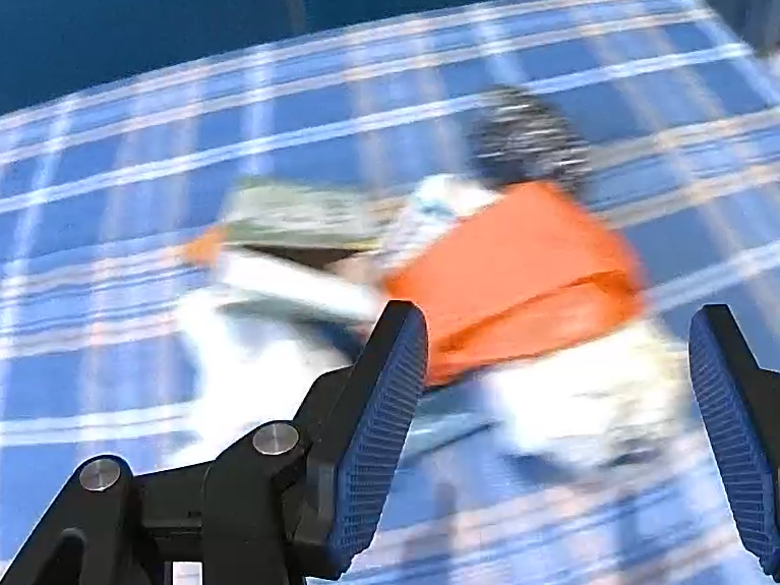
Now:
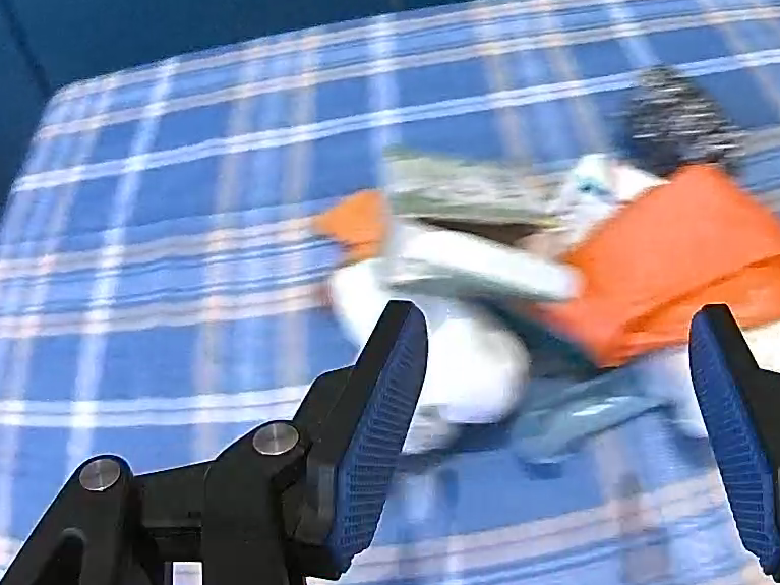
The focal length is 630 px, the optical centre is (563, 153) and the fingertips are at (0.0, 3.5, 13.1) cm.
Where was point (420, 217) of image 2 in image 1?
[244, 244]
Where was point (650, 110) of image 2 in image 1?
[493, 129]
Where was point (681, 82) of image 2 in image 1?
[528, 100]
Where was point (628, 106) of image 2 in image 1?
[476, 126]
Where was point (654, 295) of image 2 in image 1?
[466, 316]
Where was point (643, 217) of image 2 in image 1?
[466, 237]
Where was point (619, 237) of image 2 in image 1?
[440, 258]
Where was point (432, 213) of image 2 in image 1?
[256, 240]
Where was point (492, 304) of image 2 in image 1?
[325, 325]
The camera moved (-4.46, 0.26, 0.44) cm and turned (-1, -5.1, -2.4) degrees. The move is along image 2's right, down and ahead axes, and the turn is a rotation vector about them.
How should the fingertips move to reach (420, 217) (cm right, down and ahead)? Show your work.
In image 1: (244, 244)
Lens distortion: too large to triangulate
Depth by eye ≈ 18.8 cm
Right of the camera = (x - centre x) * depth / focal length = (420 - 563) * 18.8 / 630 = -4.3 cm
Down from the camera = (y - centre y) * depth / focal length = (217 - 153) * 18.8 / 630 = 1.9 cm
From the fingertips = (right, down, depth) - fingertips = (-4.3, 1.9, 18.8) - (0.0, 3.5, 13.1) = (-4.3, -1.6, 5.7) cm
Between the fingers? no
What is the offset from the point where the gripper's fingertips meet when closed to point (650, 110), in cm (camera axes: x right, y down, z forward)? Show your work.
In image 1: (493, 129)
Lens distortion: small
With the camera's turn undone = (493, 129) rotated by (1, 5.1, 2.4) degrees = (551, 116)
Disparity in x = 551 - 650 = -99 px
Pixels from centre = 551 - 563 = -12 px
Depth = (focal length * move right - pixels from centre * move ahead) / disparity = (630 * (-4.46) - (-12) * 0.44) / (-99) = (-2809.8 - (-5.28)) / (-99) = -2804.52 / (-99) = 28.3 cm
Right of the camera = (x - centre x) * depth / focal length = (650 - 563) * 28.3 / 630 = 3.9 cm
Down from the camera = (y - centre y) * depth / focal length = (110 - 153) * 28.3 / 630 = -1.9 cm
From the fingertips = (right, down, depth) - fingertips = (3.9, -1.9, 28.3) - (0.0, 3.5, 13.1) = (3.9, -5.4, 15.2) cm
Between the fingers? no
